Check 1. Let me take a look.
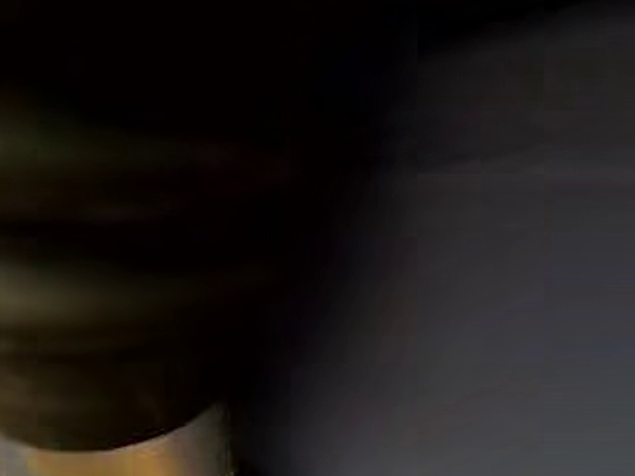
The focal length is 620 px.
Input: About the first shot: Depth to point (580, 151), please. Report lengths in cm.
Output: 7.1cm
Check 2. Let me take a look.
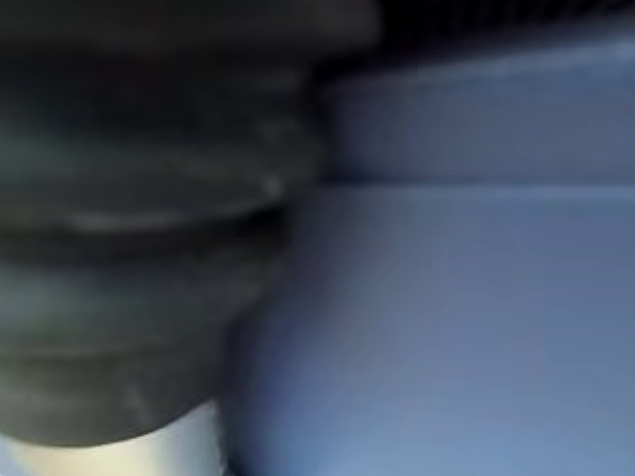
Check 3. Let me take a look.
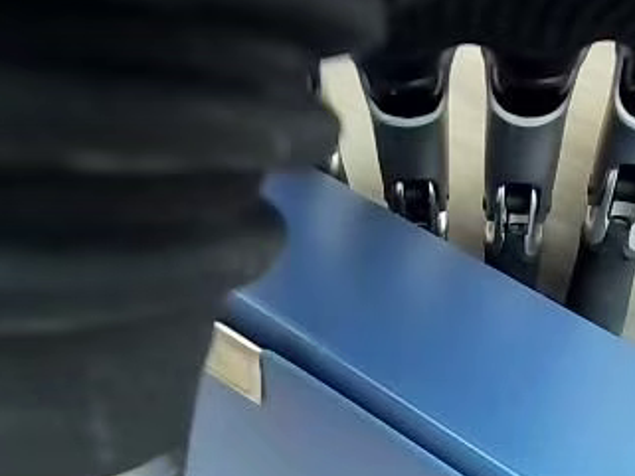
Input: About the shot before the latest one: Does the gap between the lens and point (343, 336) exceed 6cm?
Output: Yes
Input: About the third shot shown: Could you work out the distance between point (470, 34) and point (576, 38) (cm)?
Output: 1.4cm
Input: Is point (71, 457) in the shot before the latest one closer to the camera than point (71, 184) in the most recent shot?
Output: No
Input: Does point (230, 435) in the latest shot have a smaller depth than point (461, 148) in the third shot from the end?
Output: No
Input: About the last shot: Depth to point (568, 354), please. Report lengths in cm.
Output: 10.0cm
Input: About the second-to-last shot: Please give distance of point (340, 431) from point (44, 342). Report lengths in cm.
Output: 3.7cm
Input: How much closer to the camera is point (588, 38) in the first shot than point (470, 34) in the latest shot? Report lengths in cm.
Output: 2.9cm
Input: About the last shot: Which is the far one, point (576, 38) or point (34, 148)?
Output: Point (576, 38)
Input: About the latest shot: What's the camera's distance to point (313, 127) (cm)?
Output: 6.6cm
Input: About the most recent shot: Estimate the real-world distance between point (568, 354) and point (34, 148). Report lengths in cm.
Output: 8.4cm
